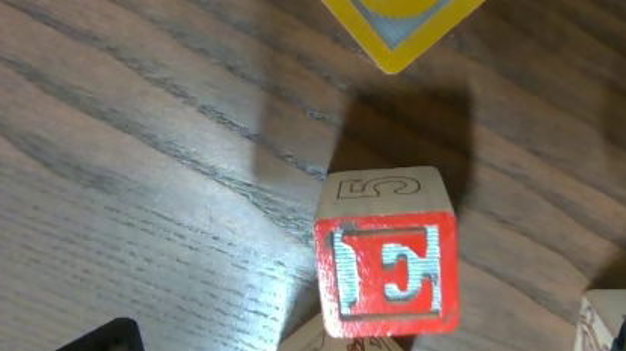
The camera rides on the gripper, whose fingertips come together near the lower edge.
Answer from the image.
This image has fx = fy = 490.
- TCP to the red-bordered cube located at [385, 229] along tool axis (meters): 0.016
